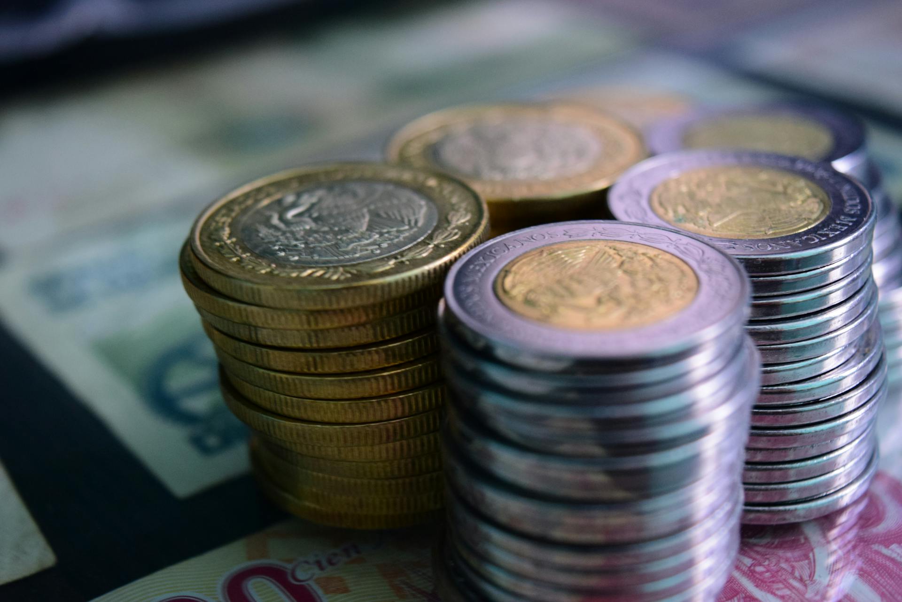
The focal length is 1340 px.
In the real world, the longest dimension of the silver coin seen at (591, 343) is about 25 mm.
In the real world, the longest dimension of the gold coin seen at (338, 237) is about 29 mm.
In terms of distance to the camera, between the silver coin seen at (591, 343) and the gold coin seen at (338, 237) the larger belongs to the gold coin.
